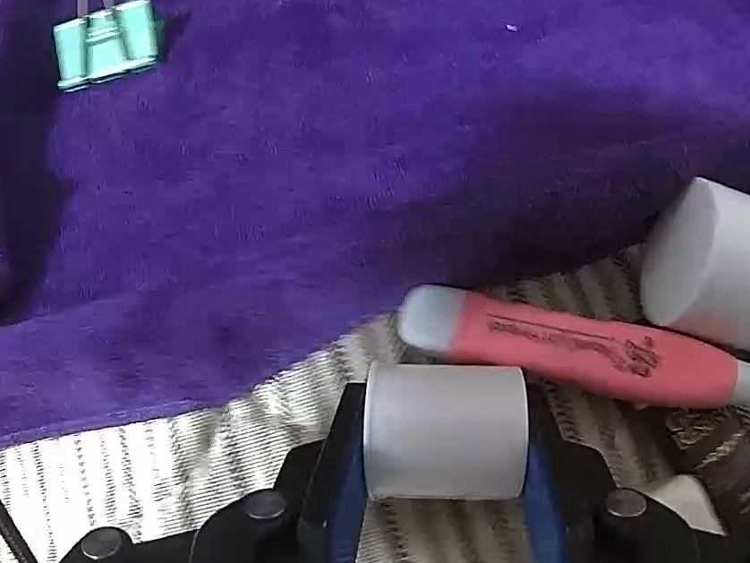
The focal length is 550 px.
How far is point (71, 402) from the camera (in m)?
0.109
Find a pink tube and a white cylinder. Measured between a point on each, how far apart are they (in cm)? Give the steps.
Pink tube: pixel (637, 363), depth: about 11.2 cm
White cylinder: pixel (443, 431), depth: about 9.9 cm
Difference across the image: about 4.3 cm
Depth difference = 11.2 - 9.9 = 1.3 cm
Straight-line distance = sqrt(difference across the image^2 + depth difference^2) = sqrt(4.3^2 + 1.3^2) = 4.5 cm
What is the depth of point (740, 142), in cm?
11.8
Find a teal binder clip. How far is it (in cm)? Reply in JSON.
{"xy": [115, 40], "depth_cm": 16.5}
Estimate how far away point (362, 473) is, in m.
0.097
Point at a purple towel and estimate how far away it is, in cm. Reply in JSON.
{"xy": [404, 84], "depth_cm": 16.7}
